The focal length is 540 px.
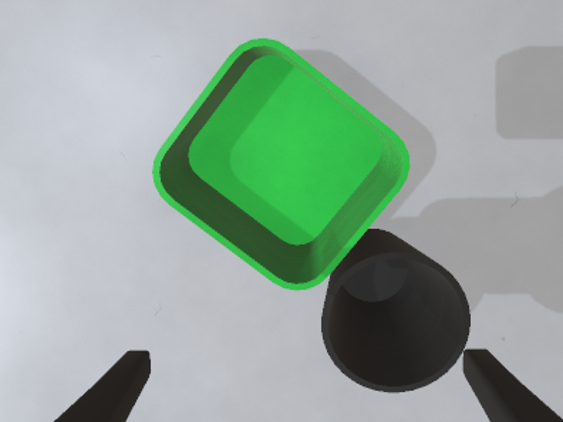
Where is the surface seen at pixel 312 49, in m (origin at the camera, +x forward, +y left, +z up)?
(0.289, -0.017, 0.088)

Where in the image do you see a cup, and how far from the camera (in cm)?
[393, 316], 29.8 cm

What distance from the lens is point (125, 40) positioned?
292 mm

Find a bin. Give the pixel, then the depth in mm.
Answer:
(280, 165), 301 mm

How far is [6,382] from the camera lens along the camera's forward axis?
0.339 metres

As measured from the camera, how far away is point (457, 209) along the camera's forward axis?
12.06 inches

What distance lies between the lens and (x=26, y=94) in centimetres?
30.0

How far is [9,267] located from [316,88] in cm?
20.6

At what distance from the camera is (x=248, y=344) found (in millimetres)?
329

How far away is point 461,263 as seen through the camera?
313 mm

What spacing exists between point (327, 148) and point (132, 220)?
0.119 metres

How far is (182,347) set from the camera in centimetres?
33.0

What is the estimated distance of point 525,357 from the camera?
32.5cm

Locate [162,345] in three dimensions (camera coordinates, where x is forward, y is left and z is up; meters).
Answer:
(0.331, 0.071, -0.080)
